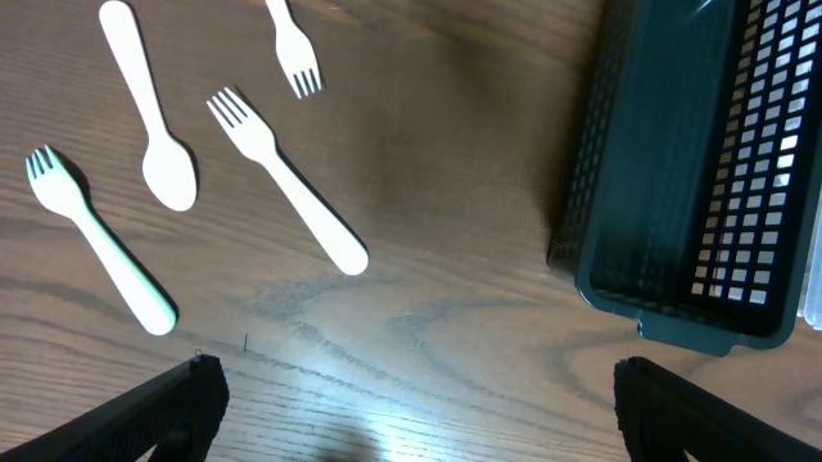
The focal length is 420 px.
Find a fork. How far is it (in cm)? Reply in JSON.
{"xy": [58, 193], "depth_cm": 28.7}
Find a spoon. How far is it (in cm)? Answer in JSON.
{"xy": [170, 175], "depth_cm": 29.6}
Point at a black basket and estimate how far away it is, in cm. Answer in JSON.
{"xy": [681, 250], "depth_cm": 31.3}
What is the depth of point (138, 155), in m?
0.298
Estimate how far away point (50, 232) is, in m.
0.292
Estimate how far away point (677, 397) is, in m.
0.072
